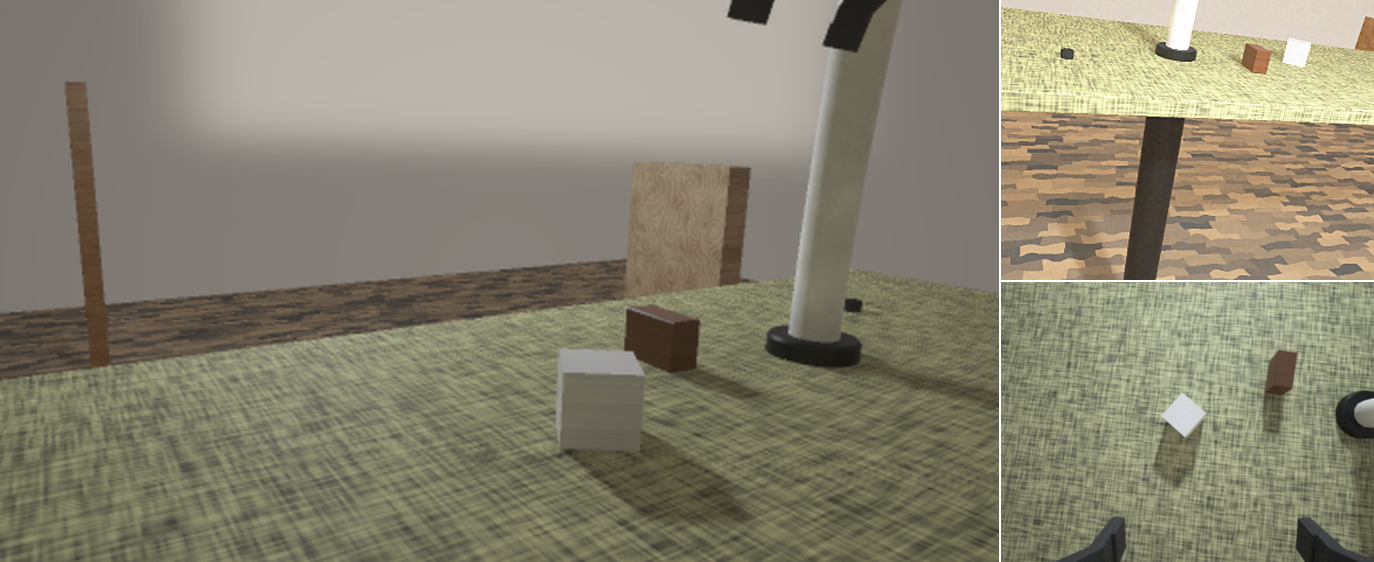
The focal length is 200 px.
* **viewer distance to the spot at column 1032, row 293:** 44.7cm
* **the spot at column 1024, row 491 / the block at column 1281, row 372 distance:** 53.6cm
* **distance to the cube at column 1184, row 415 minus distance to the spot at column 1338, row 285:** -7.5cm
